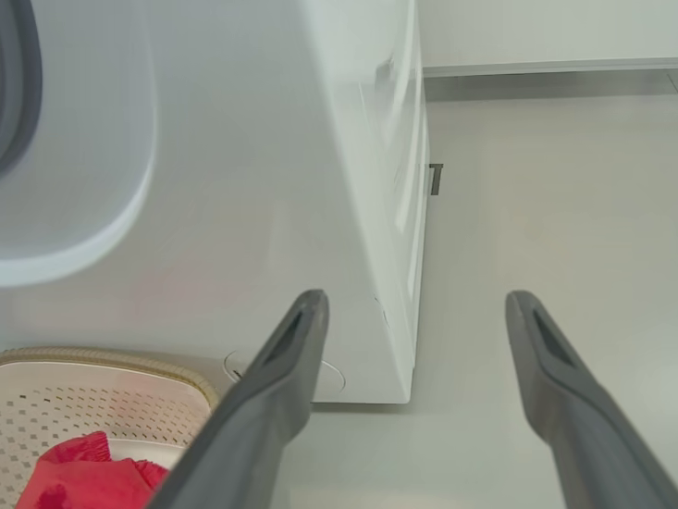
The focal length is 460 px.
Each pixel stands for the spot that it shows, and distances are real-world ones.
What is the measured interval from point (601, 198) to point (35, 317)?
68.4 cm

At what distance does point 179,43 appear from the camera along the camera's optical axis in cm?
21.8

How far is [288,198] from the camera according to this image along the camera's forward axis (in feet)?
0.884

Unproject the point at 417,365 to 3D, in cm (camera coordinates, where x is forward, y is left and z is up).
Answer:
(49.7, -8.8, -12.5)

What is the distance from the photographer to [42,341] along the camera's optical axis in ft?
1.400

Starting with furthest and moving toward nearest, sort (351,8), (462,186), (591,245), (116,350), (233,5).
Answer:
(462,186) > (591,245) > (116,350) > (351,8) > (233,5)

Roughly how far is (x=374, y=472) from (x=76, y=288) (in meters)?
0.300

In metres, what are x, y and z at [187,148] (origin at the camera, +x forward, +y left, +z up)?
(0.256, 0.079, 0.055)

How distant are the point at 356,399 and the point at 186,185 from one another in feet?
0.874

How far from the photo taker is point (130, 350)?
0.415 m

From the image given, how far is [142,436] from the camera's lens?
452 mm

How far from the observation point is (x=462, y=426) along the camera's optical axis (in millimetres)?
434

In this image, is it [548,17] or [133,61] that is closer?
[133,61]

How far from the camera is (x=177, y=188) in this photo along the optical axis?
0.275 meters

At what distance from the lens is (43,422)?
465mm

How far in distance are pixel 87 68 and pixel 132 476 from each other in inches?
11.98

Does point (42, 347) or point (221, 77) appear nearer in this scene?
point (221, 77)

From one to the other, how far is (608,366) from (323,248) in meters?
0.353

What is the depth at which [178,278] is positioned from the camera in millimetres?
333

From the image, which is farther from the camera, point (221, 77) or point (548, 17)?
point (548, 17)

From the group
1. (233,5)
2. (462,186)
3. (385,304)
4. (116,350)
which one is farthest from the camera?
(462,186)

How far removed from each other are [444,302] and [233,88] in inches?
15.61

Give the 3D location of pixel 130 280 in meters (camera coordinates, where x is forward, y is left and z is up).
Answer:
(0.344, 0.148, -0.020)
